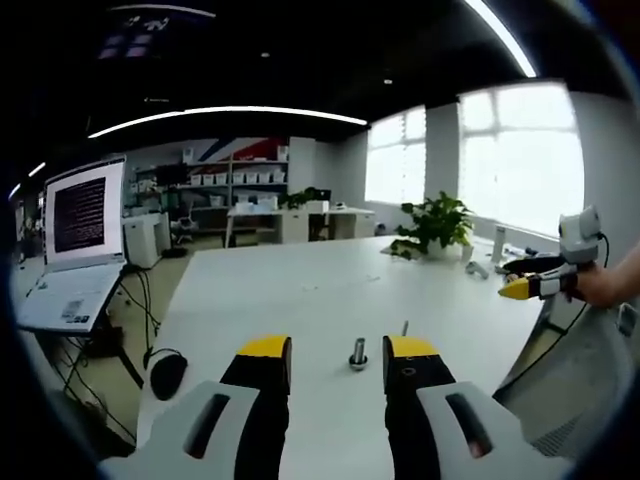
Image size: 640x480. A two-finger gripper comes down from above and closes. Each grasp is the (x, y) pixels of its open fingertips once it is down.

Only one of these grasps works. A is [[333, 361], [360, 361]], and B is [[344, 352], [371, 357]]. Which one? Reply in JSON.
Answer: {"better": "B", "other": "misses"}

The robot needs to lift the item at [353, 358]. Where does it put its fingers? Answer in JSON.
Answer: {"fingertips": [[346, 354], [371, 353]]}

